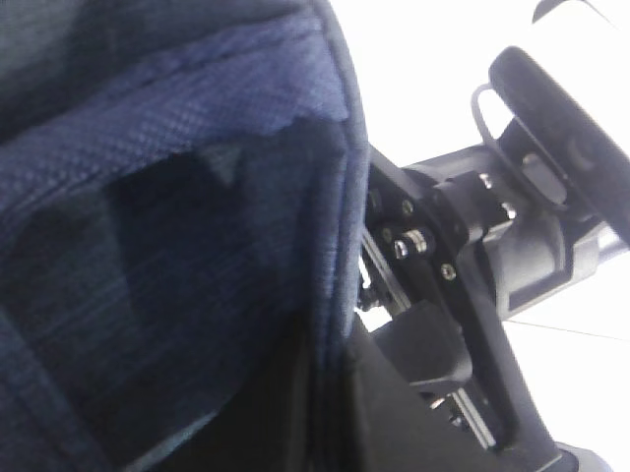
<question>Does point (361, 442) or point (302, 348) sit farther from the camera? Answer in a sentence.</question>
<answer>The farther one is point (302, 348).</answer>
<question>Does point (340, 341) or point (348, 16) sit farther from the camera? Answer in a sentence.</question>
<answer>The farther one is point (348, 16).</answer>
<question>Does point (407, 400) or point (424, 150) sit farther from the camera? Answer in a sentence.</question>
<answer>The farther one is point (424, 150).</answer>
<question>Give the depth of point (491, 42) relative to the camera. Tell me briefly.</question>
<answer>About 65.9 cm.</answer>
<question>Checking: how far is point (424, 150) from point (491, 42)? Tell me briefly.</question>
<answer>Around 21.6 cm, point to point.</answer>
